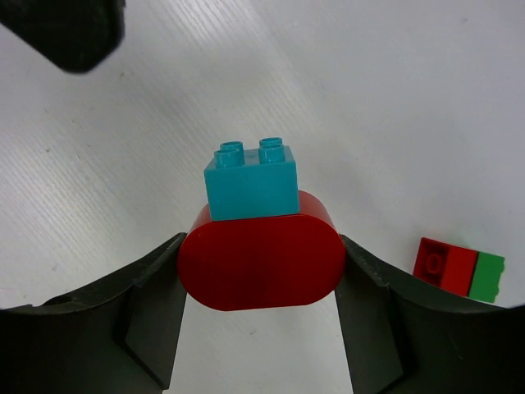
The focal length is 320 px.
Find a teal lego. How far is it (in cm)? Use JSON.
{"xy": [252, 183], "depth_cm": 10.9}
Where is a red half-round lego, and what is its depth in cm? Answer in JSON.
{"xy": [261, 259], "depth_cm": 11.7}
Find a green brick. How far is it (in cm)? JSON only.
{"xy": [487, 277], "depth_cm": 20.7}
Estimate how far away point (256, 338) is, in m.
0.224
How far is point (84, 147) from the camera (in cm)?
20.8
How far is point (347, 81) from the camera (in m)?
0.223
